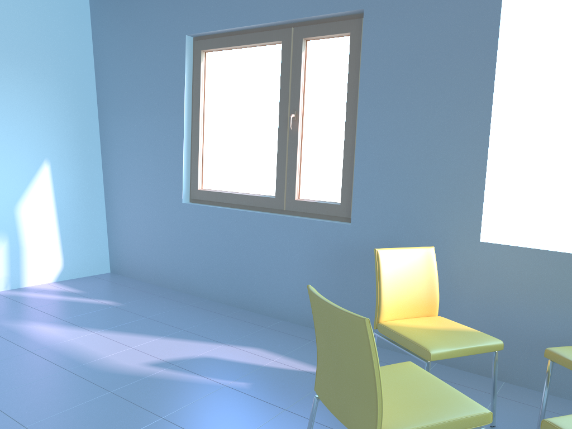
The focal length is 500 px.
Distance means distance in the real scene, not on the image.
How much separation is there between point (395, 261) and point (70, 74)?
3.32m

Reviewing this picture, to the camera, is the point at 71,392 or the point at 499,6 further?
the point at 499,6

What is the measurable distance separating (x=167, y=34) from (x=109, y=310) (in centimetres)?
212

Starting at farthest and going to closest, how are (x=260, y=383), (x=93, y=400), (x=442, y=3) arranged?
(x=442, y=3) > (x=260, y=383) > (x=93, y=400)

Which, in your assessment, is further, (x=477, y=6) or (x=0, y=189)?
(x=0, y=189)

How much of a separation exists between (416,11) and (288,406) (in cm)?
214

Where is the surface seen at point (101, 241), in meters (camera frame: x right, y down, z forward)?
(-1.63, 0.24, 4.40)

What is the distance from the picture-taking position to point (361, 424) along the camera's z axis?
137cm

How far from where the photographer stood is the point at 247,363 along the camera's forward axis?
265 centimetres

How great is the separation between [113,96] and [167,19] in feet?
2.87

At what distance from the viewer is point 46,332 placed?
2.96 meters

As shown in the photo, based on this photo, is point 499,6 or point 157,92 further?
point 157,92

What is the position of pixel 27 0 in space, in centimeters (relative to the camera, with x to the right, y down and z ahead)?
(-205, -170, 393)

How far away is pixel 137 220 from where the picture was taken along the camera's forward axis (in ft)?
13.7

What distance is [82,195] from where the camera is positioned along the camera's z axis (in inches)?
168

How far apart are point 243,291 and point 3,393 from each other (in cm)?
167

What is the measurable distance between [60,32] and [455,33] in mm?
3228

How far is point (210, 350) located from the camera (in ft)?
9.19

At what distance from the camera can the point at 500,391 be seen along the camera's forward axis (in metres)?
2.46

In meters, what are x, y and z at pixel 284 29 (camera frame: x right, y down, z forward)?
(-0.01, -1.22, 3.27)

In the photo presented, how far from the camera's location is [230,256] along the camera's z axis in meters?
3.60

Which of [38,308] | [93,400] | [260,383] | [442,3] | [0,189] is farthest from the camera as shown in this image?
[0,189]

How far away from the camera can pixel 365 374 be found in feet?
4.40
